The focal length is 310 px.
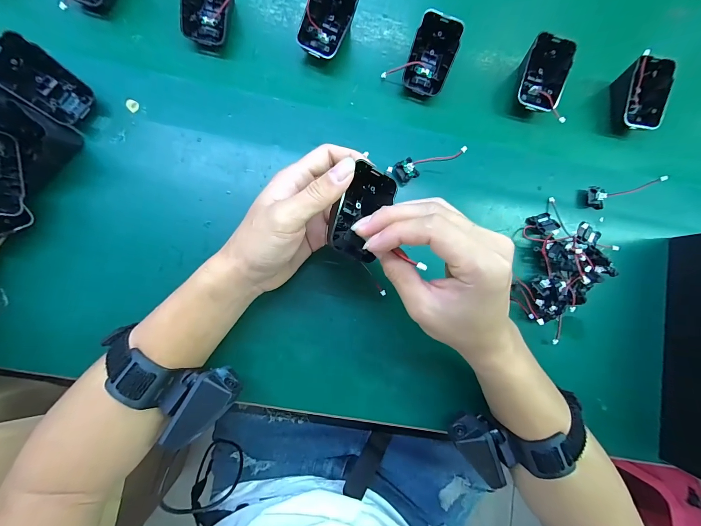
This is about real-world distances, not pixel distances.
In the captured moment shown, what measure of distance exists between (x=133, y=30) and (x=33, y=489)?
40.5cm

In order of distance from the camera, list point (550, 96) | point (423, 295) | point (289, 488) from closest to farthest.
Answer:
point (423, 295)
point (550, 96)
point (289, 488)

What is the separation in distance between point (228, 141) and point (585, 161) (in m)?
0.378

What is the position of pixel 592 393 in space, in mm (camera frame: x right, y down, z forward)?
(250, 134, 315)

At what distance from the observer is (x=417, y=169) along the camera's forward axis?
0.312 m

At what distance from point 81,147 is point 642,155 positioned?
600 mm

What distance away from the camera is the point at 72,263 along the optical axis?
286 mm

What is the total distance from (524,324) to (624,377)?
0.121m

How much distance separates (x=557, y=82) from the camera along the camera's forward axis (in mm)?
320

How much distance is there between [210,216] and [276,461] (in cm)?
30.6

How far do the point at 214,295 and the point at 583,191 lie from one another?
14.77 inches

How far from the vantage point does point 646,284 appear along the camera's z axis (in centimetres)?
33.8

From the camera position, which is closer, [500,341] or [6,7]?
[500,341]

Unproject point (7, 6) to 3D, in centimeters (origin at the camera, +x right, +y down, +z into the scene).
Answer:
(-35.2, -26.3, 31.4)

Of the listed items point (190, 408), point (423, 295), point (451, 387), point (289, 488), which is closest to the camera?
point (423, 295)

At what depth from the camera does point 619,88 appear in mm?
342

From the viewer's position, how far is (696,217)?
341 millimetres

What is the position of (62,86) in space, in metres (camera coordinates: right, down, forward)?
(-0.266, -0.163, 0.283)

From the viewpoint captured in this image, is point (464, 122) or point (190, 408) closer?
point (190, 408)

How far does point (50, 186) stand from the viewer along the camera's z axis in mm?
281

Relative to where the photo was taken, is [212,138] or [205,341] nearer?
[205,341]

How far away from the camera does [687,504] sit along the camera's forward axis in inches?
24.34

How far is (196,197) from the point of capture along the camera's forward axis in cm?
29.7
